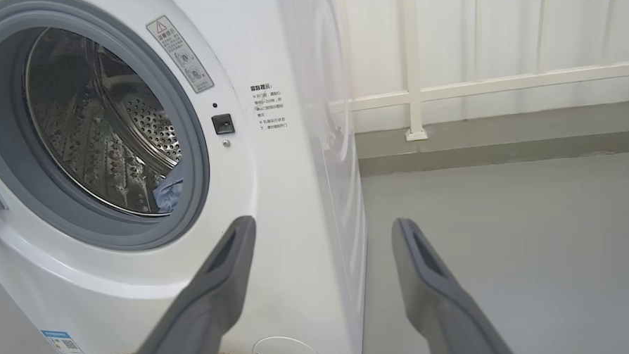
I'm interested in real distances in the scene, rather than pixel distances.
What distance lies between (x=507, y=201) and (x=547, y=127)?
0.377m

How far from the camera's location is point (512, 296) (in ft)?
2.108

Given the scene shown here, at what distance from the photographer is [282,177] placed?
375 millimetres

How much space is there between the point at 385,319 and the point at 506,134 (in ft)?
2.542

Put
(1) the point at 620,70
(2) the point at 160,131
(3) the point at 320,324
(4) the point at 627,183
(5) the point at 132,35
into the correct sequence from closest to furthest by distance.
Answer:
(5) the point at 132,35 → (3) the point at 320,324 → (2) the point at 160,131 → (4) the point at 627,183 → (1) the point at 620,70

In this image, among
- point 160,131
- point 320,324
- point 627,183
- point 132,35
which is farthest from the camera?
point 627,183

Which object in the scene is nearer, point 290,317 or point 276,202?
point 276,202

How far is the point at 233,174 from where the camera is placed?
1.323ft

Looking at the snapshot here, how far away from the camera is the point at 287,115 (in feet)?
1.111

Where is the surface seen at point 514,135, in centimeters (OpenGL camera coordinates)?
(63.5, 13.2, -109.5)

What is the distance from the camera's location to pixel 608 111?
3.658ft

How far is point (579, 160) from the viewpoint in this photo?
3.363 feet

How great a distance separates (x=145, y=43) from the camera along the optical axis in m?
0.344

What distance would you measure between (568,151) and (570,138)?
0.051 m

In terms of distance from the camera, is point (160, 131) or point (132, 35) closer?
point (132, 35)

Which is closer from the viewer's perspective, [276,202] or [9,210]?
[276,202]

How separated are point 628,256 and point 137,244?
88.3cm

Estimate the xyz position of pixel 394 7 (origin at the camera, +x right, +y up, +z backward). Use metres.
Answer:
(0.229, 0.486, -0.979)

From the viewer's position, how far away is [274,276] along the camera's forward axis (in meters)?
0.446

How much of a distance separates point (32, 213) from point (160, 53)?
34.1cm

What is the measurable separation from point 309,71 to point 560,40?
1030mm

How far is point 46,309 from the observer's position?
1.875 ft

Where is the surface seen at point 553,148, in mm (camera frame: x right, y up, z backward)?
(741, 88, -1067)
